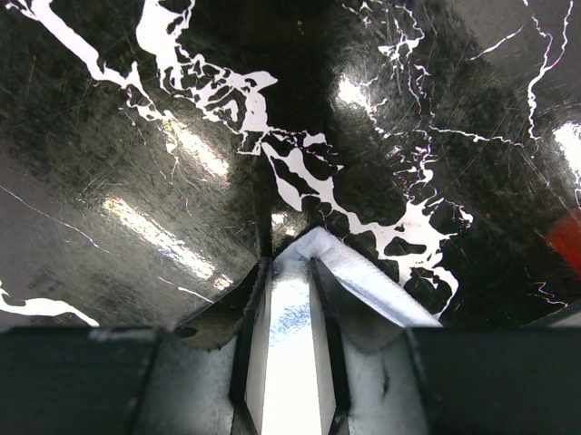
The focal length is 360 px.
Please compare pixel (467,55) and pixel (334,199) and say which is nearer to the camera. pixel (467,55)
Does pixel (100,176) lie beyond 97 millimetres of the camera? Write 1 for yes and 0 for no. 1
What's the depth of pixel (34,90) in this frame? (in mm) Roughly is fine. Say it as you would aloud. one hundred ten millimetres
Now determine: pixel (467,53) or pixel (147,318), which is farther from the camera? pixel (147,318)
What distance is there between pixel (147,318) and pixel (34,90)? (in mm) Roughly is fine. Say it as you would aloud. one hundred seven millimetres
